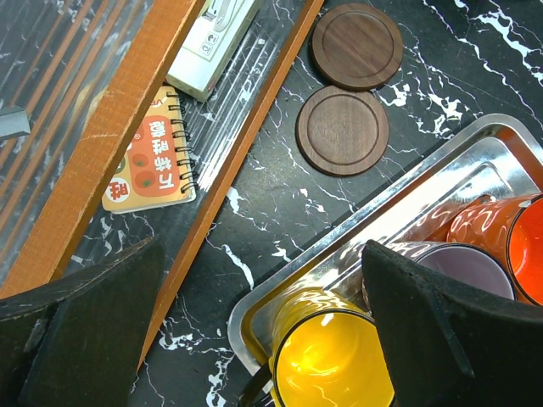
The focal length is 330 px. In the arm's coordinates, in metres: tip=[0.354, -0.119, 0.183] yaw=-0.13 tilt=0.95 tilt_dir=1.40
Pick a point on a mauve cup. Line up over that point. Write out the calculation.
Mauve cup: at (467, 263)
Going straight down, the gripper lands at: (254, 239)
Error right in the picture: about 0.157 m
Error up in the picture: about -0.016 m
Picture right, in the arm's axes = (cos(yaw), sin(yaw)) = (cos(-0.13), sin(-0.13)) = (0.992, -0.130)
Picture up, in the arm's axes = (-sin(yaw), cos(yaw)) = (0.130, 0.992)
Move = error right * picture right + error up * picture up = 0.157 * (0.992, -0.130) + (-0.016) * (0.130, 0.992) = (0.154, -0.036) m
Target = tip + move = (0.354, -0.119) + (0.154, -0.036) = (0.508, -0.155) m
Length of the move = sqrt(0.154^2 + (-0.036)^2) = 0.158 m
Lined up before the move (within 0.02 m)? 0.158 >= 0.02, so no
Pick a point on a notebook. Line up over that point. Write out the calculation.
Notebook: at (155, 175)
Going straight down, the gripper lands at: (254, 239)
Error right in the picture: about -0.090 m
Error up in the picture: about 0.057 m
Picture right, in the arm's axes = (cos(yaw), sin(yaw)) = (cos(-0.13), sin(-0.13)) = (0.992, -0.130)
Picture up, in the arm's axes = (-sin(yaw), cos(yaw)) = (0.130, 0.992)
Move = error right * picture right + error up * picture up = -0.090 * (0.992, -0.130) + 0.057 * (0.130, 0.992) = (-0.082, 0.068) m
Target = tip + move = (0.354, -0.119) + (-0.082, 0.068) = (0.272, -0.051) m
Length of the move = sqrt((-0.082)^2 + 0.068^2) = 0.107 m
Lined up before the move (within 0.02 m)? 0.107 >= 0.02, so no
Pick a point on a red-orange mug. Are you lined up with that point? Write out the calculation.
Red-orange mug: at (506, 226)
Going straight down, the gripper lands at: (254, 239)
Error right in the picture: about 0.181 m
Error up in the picture: about 0.012 m
Picture right, in the arm's axes = (cos(yaw), sin(yaw)) = (cos(-0.13), sin(-0.13)) = (0.992, -0.130)
Picture up, in the arm's axes = (-sin(yaw), cos(yaw)) = (0.130, 0.992)
Move = error right * picture right + error up * picture up = 0.181 * (0.992, -0.130) + 0.012 * (0.130, 0.992) = (0.181, -0.012) m
Target = tip + move = (0.354, -0.119) + (0.181, -0.012) = (0.535, -0.131) m
Length of the move = sqrt(0.181^2 + (-0.012)^2) = 0.181 m
Lined up (within 0.02 m)? 0.181 >= 0.02, so no
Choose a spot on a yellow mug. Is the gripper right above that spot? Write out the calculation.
Yellow mug: at (327, 360)
Going straight down, the gripper lands at: (254, 239)
Error right in the picture: about 0.066 m
Error up in the picture: about -0.110 m
Picture right, in the arm's axes = (cos(yaw), sin(yaw)) = (cos(-0.13), sin(-0.13)) = (0.992, -0.130)
Picture up, in the arm's axes = (-sin(yaw), cos(yaw)) = (0.130, 0.992)
Move = error right * picture right + error up * picture up = 0.066 * (0.992, -0.130) + (-0.110) * (0.130, 0.992) = (0.051, -0.118) m
Target = tip + move = (0.354, -0.119) + (0.051, -0.118) = (0.405, -0.237) m
Length of the move = sqrt(0.051^2 + (-0.118)^2) = 0.129 m
Lined up (within 0.02 m)? 0.129 >= 0.02, so no
